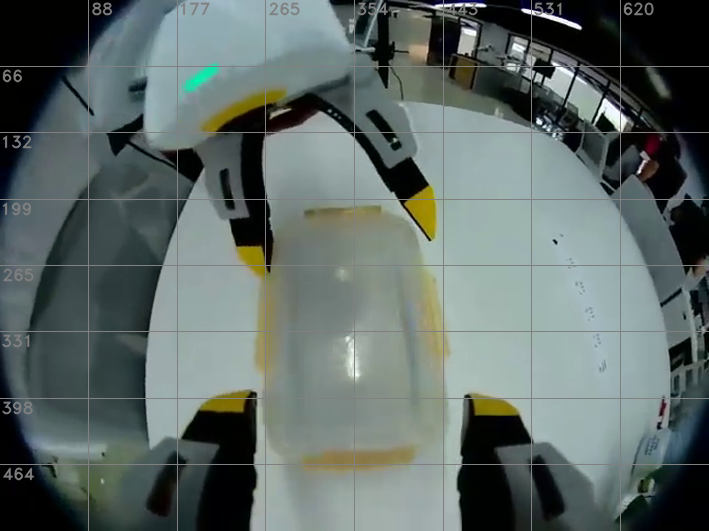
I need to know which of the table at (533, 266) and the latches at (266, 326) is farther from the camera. Probably the table.
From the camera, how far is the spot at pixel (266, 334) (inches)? 8.1 inches or so.
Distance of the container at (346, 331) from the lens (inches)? Roughly 8.2 inches from the viewpoint.
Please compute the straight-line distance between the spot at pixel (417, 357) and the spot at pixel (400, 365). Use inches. ~0.7 inches
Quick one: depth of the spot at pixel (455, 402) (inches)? I'd estimate 7.0 inches.
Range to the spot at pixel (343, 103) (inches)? 3.5 inches or so.
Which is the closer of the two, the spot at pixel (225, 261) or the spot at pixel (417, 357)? That's the spot at pixel (417, 357).
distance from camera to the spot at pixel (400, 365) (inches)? I'd estimate 7.6 inches.
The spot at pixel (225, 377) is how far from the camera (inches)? It's roughly 7.3 inches from the lens.
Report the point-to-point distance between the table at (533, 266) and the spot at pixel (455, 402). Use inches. Looks like 8.1 inches.
